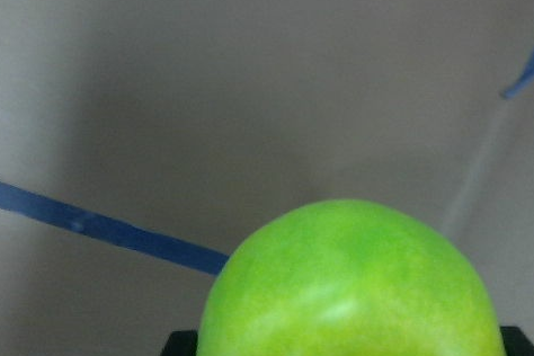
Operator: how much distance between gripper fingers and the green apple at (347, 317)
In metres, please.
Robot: 0.03
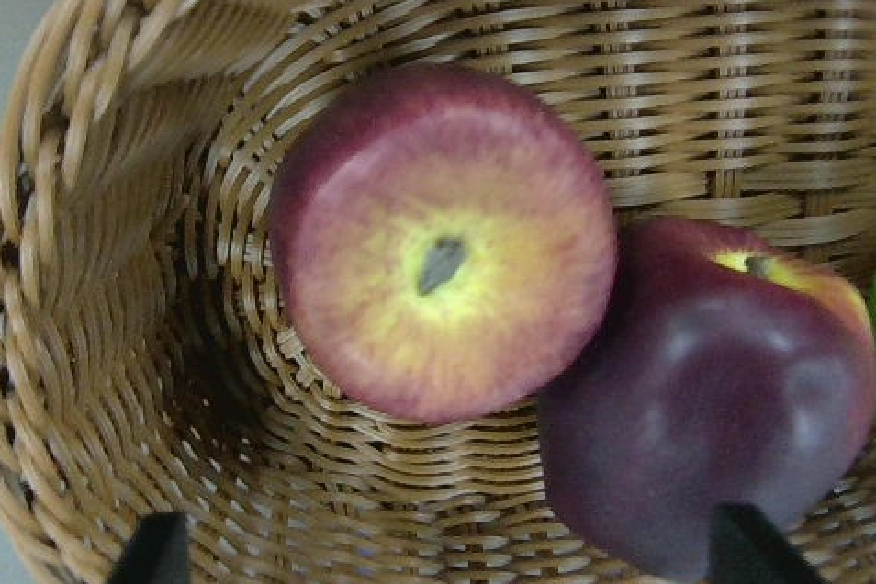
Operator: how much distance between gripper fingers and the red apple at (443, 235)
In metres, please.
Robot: 0.06
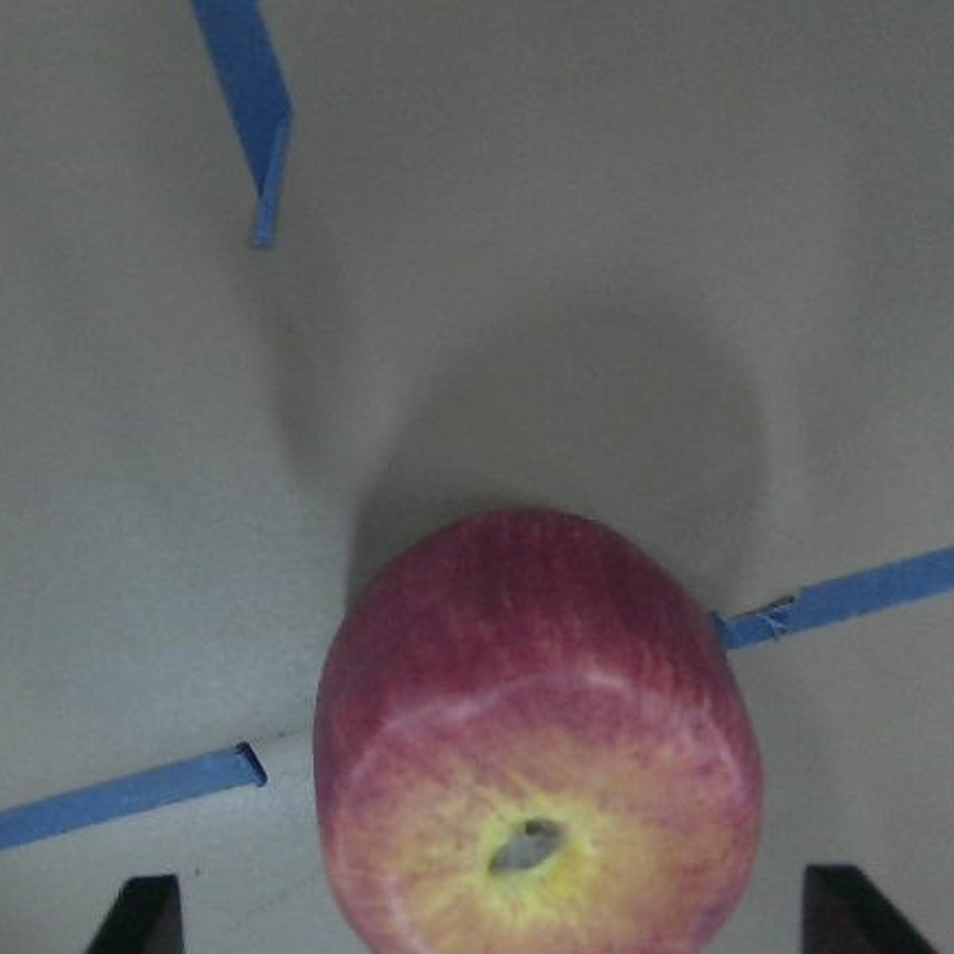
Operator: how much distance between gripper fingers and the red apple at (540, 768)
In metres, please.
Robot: 0.03
